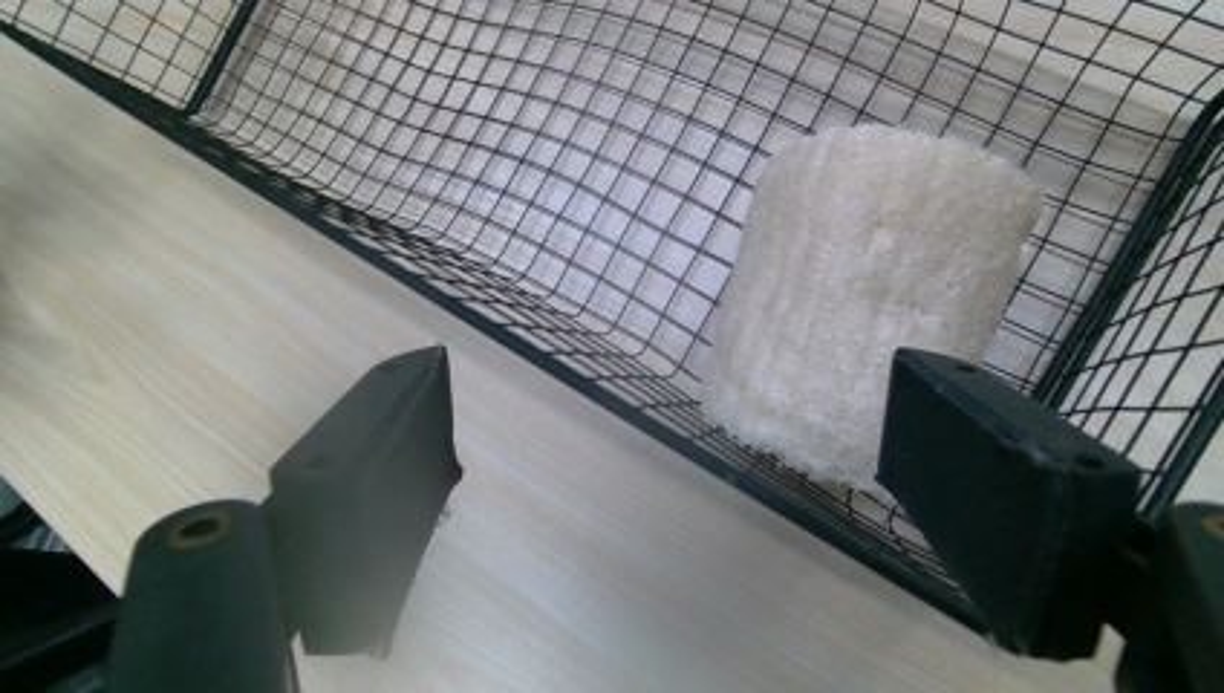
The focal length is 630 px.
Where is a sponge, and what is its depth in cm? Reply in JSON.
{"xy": [893, 215], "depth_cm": 13.2}
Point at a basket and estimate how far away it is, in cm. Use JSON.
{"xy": [521, 145], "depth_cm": 24.0}
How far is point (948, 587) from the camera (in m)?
0.102
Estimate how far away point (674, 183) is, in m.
0.218
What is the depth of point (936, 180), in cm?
13.0
